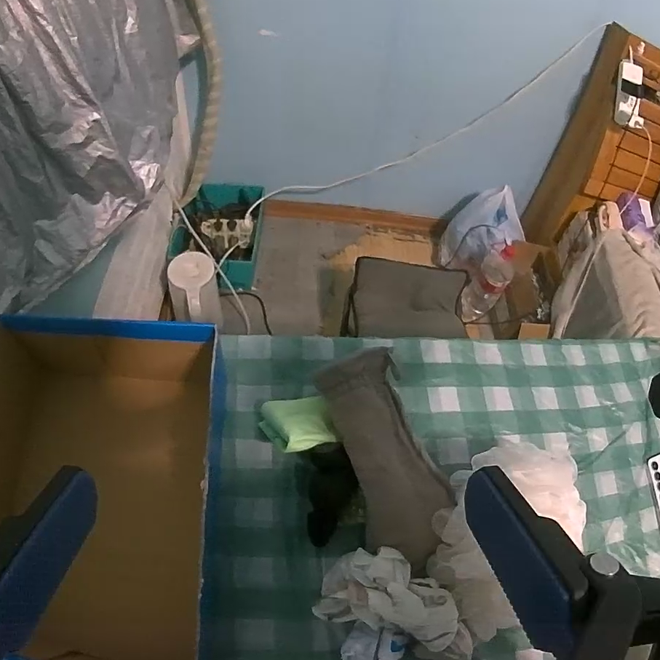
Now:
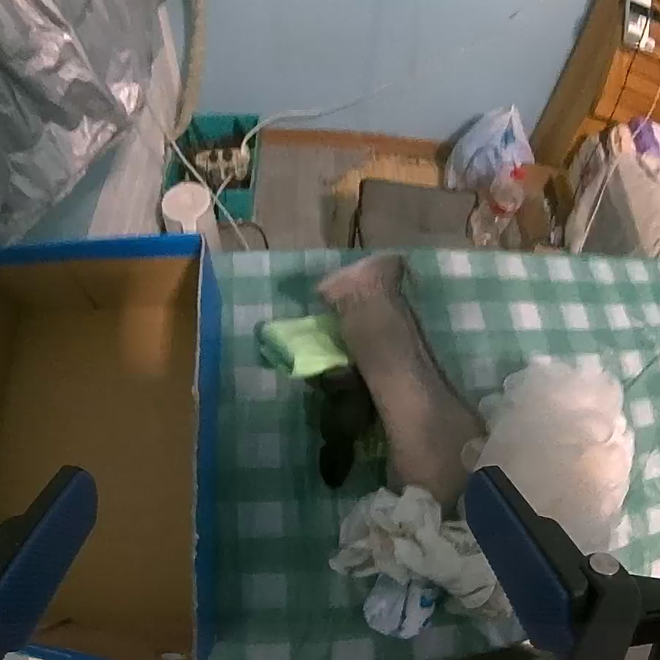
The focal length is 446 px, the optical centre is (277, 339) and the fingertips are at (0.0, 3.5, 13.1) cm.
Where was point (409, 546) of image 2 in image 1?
[381, 597]
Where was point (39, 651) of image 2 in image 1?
out of view
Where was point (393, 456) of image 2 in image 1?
[371, 521]
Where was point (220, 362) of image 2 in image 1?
[223, 433]
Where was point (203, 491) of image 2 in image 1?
[208, 544]
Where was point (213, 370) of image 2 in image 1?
[218, 441]
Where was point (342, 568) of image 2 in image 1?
[323, 615]
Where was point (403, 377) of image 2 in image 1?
[383, 454]
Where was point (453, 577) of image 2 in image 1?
[420, 625]
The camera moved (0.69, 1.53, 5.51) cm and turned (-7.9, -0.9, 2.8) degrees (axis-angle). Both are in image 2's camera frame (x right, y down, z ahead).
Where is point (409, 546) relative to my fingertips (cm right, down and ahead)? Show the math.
Same point in image 1: (381, 597)
Lens distortion: too large to triangulate
Depth ~ 26.0 cm
Right of the camera ~ 8.6 cm
Down from the camera ~ 13.5 cm
From the fingertips = (right, down, depth) - fingertips = (8.6, 13.5, 26.0) - (0.0, 3.5, 13.1) = (8.6, 10.0, 12.9) cm
Between the fingers? no
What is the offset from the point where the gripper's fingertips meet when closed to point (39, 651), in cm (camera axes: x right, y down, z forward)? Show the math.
Same point in image 1: out of view, so can't triangulate
Depth ~ 20.0 cm
Right of the camera ~ -15.1 cm
Down from the camera ~ 19.8 cm
From the fingertips = (right, down, depth) - fingertips = (-15.1, 19.8, 20.0) - (0.0, 3.5, 13.1) = (-15.1, 16.3, 6.9) cm
Between the fingers? no
